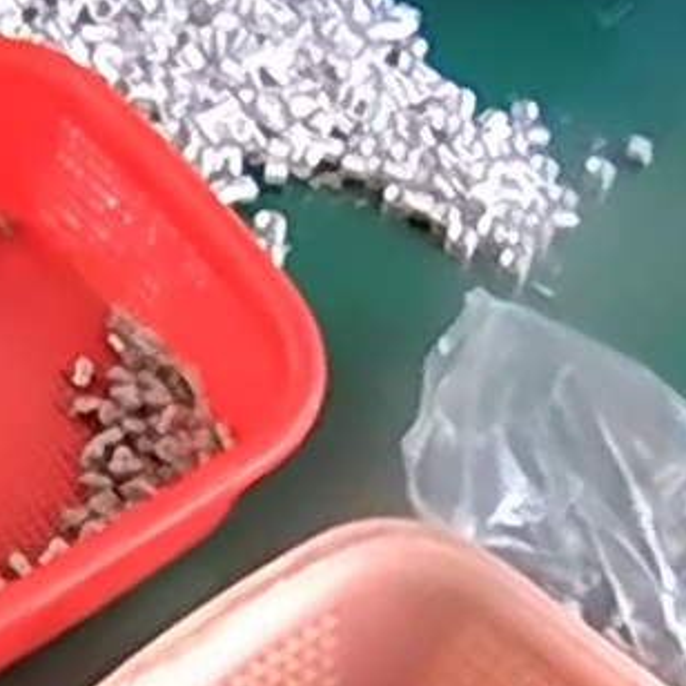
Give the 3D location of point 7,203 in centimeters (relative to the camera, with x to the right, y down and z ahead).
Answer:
(-12.3, -5.1, 58.6)

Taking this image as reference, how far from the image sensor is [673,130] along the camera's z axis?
0.704m

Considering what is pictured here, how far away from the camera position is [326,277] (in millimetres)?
639

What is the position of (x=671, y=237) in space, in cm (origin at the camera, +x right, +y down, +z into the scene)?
(13.2, -4.3, 65.7)

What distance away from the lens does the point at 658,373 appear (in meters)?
0.617

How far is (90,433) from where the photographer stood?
53.7 centimetres

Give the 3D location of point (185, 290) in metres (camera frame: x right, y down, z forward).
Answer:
(-0.059, -0.020, 0.608)

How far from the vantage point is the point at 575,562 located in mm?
524

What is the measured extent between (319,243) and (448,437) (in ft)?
0.508

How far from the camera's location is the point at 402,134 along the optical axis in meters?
0.666

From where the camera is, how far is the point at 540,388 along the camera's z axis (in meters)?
0.525

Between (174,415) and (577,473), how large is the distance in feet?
0.438

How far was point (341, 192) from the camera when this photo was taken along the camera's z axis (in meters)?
0.652

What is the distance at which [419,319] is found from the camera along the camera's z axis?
2.069ft
